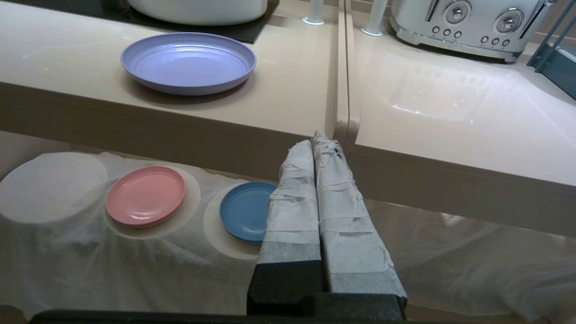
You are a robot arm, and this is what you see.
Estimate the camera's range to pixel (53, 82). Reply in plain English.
Its depth is about 39cm.
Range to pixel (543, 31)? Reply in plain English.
About 70cm.
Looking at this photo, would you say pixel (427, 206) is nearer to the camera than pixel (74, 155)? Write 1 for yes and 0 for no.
1
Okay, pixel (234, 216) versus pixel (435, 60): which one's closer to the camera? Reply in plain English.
Closer: pixel (435, 60)
